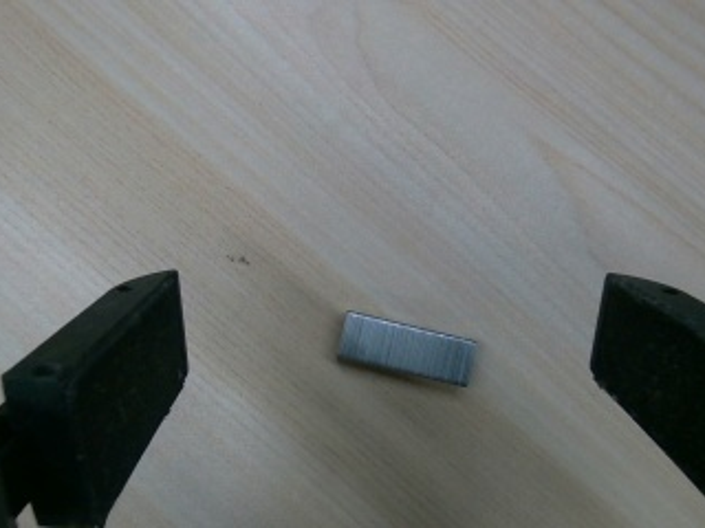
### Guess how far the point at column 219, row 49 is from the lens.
143 mm

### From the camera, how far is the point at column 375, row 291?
137 mm

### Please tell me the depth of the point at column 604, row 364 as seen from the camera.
92 mm

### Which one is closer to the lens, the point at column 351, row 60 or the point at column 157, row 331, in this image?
The point at column 157, row 331

